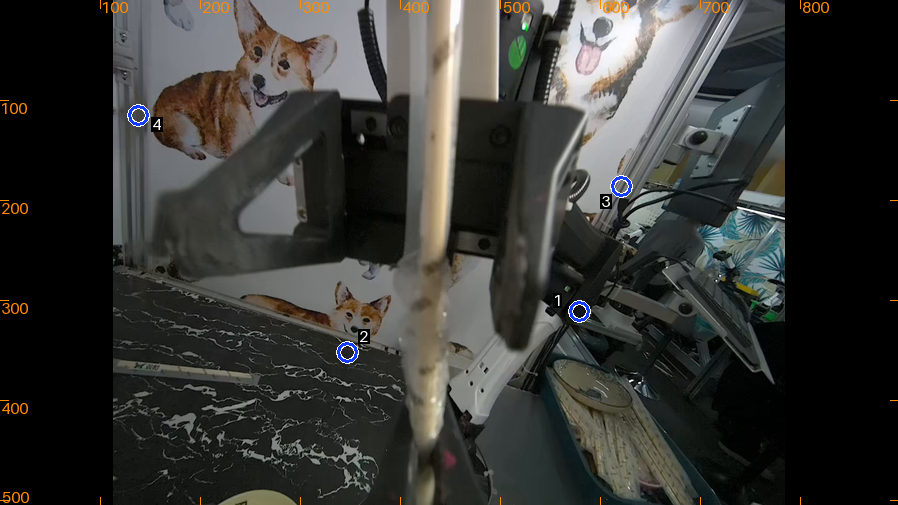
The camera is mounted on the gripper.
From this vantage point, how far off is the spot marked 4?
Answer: 52.1 cm
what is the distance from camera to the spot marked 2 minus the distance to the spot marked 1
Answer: 22.8 cm
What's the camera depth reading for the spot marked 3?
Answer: 62.5 cm
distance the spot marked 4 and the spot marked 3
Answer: 101.6 cm
